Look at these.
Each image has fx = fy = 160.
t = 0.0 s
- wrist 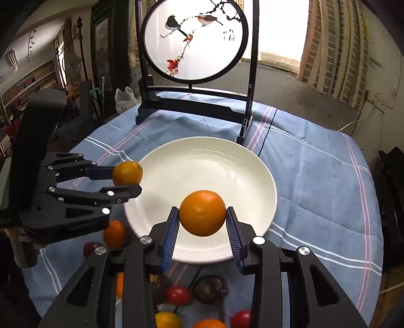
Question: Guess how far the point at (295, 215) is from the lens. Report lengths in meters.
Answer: 0.237 metres

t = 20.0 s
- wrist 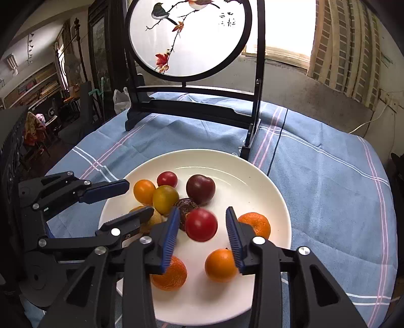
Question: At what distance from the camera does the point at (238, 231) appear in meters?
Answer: 0.087 metres

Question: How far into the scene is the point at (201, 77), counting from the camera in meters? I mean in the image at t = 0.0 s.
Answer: 0.358 metres

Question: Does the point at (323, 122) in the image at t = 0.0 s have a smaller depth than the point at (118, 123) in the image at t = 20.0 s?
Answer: no

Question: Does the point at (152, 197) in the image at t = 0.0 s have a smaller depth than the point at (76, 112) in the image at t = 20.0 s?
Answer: yes

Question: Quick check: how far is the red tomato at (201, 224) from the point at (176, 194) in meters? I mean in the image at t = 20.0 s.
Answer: 0.106 metres

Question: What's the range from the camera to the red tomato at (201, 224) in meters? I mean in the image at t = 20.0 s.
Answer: 0.104 metres

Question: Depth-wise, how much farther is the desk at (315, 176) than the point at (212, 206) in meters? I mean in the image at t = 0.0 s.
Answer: 0.186 metres

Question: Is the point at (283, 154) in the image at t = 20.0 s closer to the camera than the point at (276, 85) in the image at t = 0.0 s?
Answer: yes

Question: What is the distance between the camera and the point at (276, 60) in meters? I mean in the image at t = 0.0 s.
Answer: 0.718 metres

